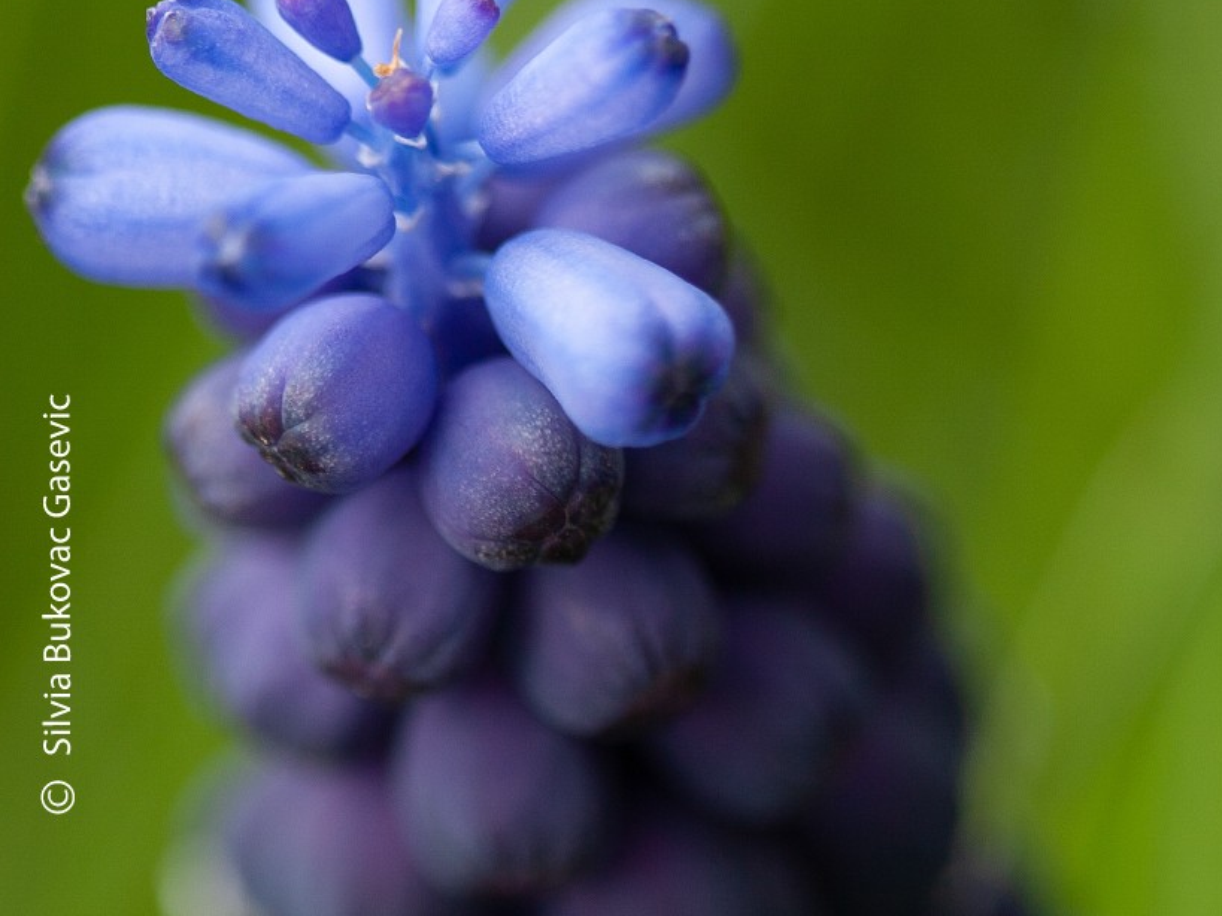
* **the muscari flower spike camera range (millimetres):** 51
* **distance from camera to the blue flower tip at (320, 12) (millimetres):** 50
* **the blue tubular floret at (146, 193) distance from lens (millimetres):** 51
